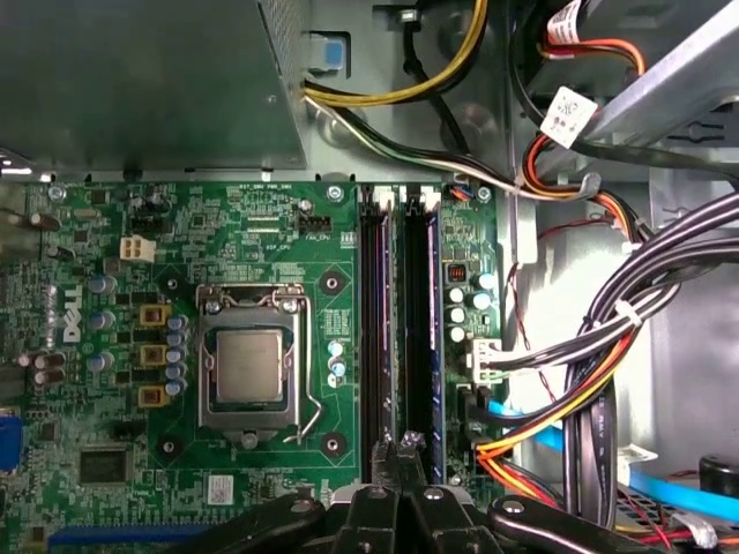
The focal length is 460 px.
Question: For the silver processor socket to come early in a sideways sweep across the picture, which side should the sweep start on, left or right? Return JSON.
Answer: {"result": "left"}

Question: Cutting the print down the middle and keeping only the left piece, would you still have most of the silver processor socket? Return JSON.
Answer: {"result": "yes"}

